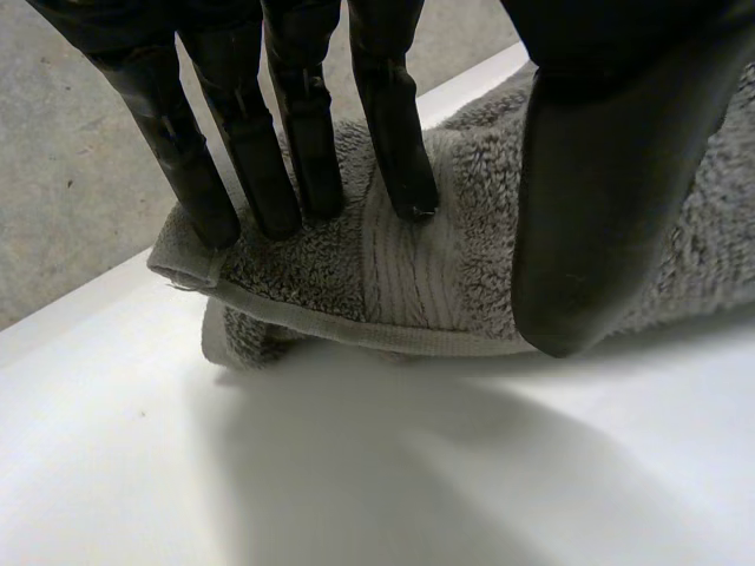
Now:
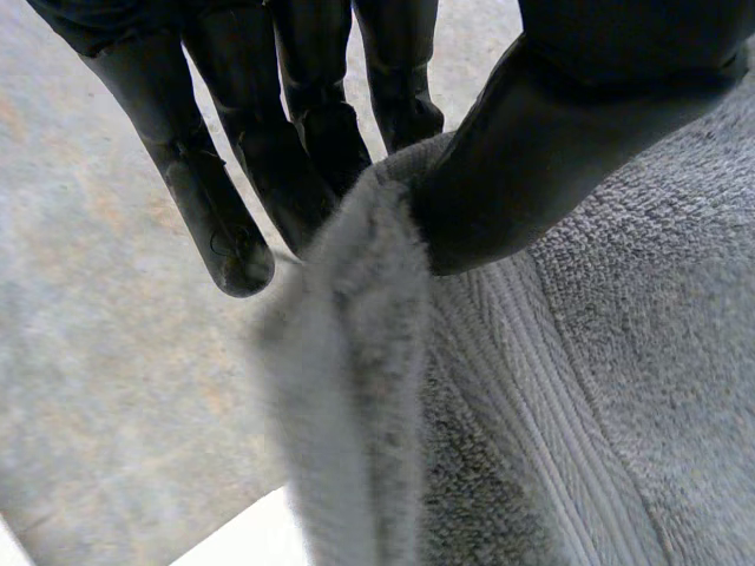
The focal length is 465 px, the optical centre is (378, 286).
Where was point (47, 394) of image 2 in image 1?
out of view
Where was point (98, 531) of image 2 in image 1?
out of view
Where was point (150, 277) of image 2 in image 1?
out of view
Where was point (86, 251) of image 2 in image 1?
out of view
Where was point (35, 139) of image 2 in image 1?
out of view
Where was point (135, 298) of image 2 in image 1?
out of view
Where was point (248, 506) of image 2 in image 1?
[6, 326]
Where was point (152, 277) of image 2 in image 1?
out of view
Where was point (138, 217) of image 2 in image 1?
out of view
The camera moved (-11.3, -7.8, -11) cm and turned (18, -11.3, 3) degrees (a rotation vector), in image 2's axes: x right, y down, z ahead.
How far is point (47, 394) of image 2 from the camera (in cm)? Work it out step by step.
Match in image 1: out of view, so can't triangulate
Estimated depth ≈ 55.6 cm
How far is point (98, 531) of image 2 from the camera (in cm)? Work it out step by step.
Match in image 1: out of view, so can't triangulate
Estimated depth ≈ 56.1 cm
